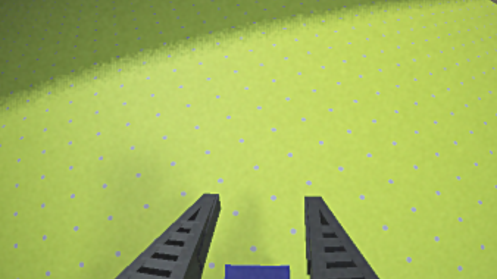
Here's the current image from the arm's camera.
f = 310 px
Q: Please check if the fingers are aligned to pixel <243, 206> within 1 in. Reply YES or NO.
A: NO.
Q: On which side, left or right, of the fingers is pixel <334, 174>? Use a full sentence.
A: Relative to the end effector, pixel <334, 174> falls on the right.
Q: How far ahead of the fingertips is pixel <334, 174>, measured along the gripper's pointing direction, in inches? Roughly is fine. Use a full sentence.
A: The approach depth from the fingertips to pixel <334, 174> is about 3 in.
Q: By how much should the gripper move forward to bring its tips level with pixel <355, 94>, in inches? Roughly is fine. Use a full sentence.
A: Looking down the gripper's axis, the fingertips are behind pixel <355, 94> by 6 in.
Q: Along the gripper's pointing direction, would pixel <243, 206> lie beyond a 1.7 in advance? Reply YES or NO.
A: YES.
